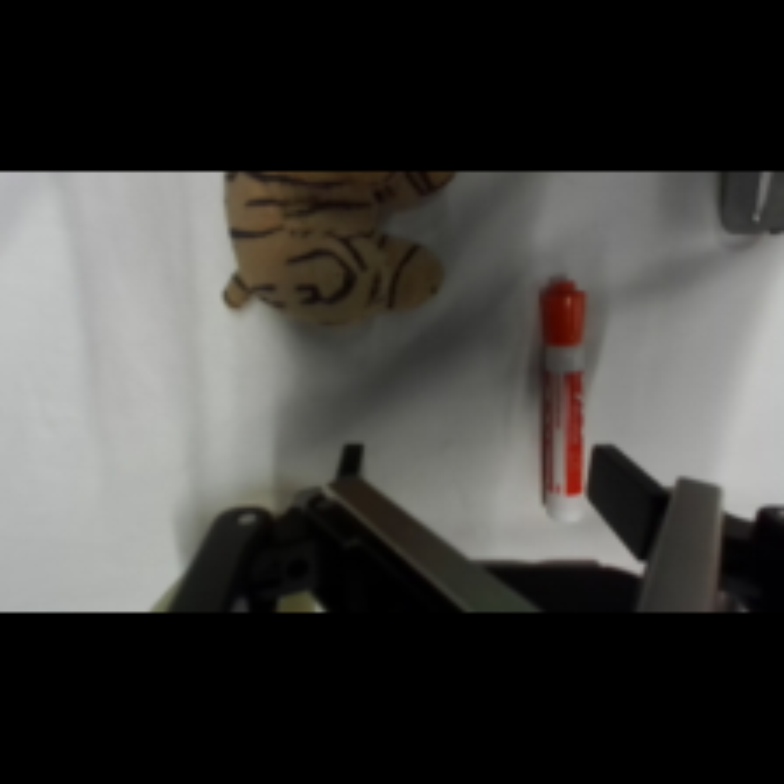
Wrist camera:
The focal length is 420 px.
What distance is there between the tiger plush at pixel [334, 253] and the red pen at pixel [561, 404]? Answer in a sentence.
A string stretched from the tiger plush to the red pen would measure 5.5 inches.

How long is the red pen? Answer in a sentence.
The true length of the red pen, not its pixel size, is 5.0 inches.

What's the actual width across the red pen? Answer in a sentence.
Side to side, the width of the red pen is about 0.7 inches.

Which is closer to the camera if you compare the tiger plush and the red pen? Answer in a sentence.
Weighing the tiger plush against the red pen for camera distance, the nearer is the tiger plush.

